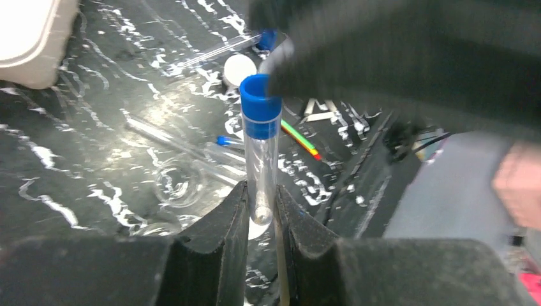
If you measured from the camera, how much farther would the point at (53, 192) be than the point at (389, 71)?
258 mm
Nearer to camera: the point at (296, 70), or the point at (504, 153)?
the point at (296, 70)
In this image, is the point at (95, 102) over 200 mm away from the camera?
yep
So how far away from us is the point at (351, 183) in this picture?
509 mm
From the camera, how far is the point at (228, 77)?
386 mm
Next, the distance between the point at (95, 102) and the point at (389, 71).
376 mm
